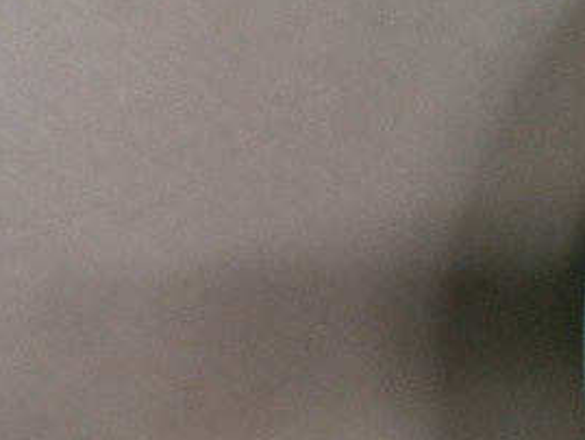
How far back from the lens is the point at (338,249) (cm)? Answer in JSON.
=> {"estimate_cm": 15.3}
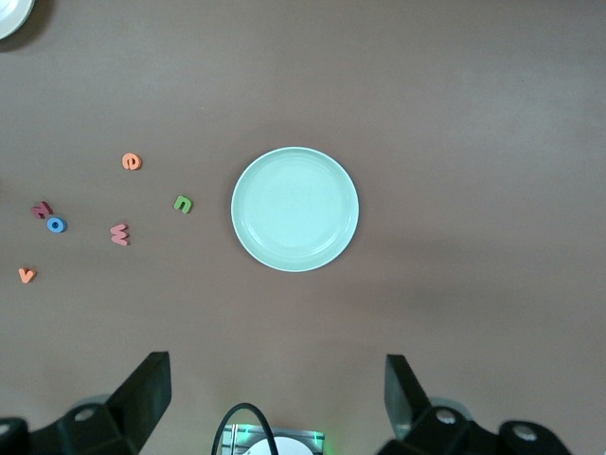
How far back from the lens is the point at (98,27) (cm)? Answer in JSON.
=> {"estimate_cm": 52.2}
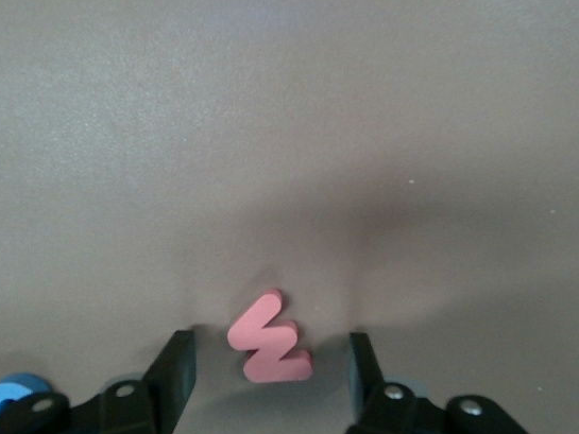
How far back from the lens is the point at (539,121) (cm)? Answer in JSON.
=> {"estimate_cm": 14.8}
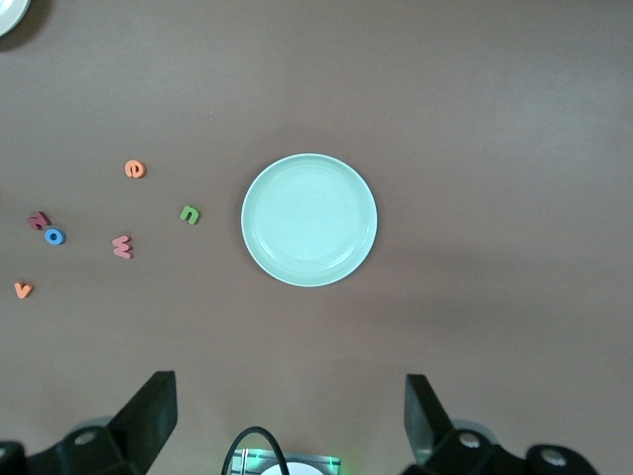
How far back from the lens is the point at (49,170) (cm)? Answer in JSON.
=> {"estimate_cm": 57.1}
